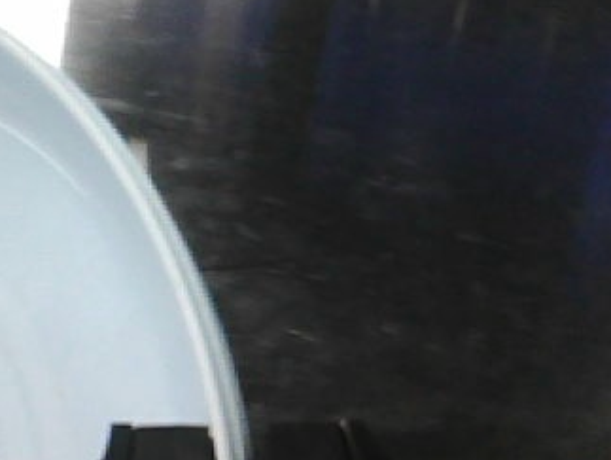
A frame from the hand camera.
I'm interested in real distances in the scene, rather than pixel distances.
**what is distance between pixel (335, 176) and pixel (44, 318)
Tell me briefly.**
Close to 257 millimeters.

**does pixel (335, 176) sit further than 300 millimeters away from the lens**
yes

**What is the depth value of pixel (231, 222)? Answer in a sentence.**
Its depth is about 386 millimeters.

